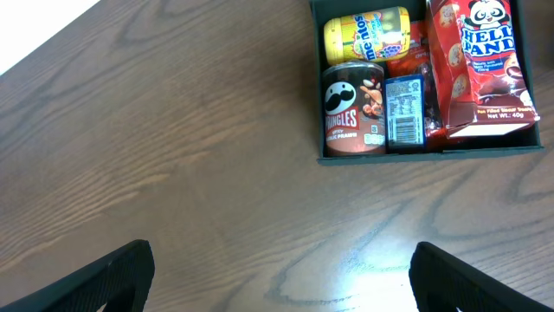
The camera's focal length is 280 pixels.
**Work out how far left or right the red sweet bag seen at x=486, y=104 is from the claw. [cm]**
17.5 centimeters to the right

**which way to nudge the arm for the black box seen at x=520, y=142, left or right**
Right

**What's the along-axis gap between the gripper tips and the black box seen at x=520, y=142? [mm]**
Approx. 164 millimeters

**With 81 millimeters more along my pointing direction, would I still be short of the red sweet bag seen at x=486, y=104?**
Yes

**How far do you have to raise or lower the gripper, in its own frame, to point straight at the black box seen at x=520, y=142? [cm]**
2.9 centimeters down

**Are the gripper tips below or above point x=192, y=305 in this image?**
Above

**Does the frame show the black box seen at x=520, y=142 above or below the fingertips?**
Above

